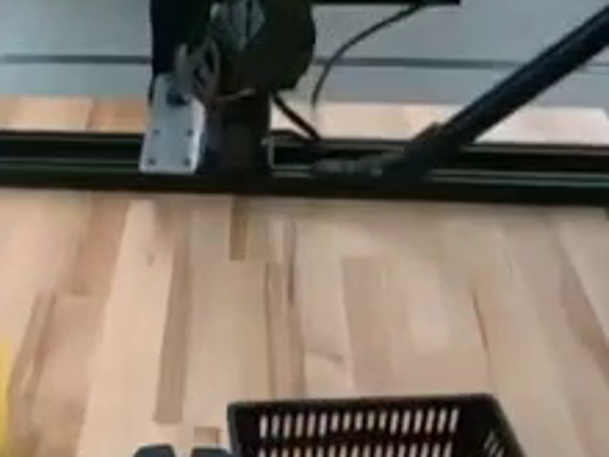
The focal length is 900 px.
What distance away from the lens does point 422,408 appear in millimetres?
548

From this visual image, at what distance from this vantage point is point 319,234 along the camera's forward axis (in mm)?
772

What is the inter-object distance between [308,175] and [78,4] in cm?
286.2

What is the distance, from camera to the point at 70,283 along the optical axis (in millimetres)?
686

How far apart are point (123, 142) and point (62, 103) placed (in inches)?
5.15

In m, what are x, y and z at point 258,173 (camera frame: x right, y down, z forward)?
(-0.043, -0.048, 0.806)

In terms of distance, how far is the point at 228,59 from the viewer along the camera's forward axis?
713 millimetres

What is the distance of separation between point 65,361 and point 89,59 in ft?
8.380

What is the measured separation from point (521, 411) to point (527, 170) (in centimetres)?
29.6

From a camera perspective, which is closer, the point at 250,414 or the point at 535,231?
the point at 250,414

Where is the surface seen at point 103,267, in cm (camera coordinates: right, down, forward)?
(-16.1, 3.0, 70.8)

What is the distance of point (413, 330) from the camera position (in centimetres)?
67.9

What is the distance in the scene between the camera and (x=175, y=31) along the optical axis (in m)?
1.180

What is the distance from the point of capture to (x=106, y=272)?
701mm

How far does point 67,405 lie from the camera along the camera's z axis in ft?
1.889

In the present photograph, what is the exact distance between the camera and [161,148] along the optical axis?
803mm

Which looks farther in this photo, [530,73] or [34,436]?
[530,73]

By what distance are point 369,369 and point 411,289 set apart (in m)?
0.103

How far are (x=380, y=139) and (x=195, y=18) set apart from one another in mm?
396

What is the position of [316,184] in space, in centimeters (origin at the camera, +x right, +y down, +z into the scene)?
(0.7, -3.7, 81.2)

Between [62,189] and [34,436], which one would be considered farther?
[62,189]
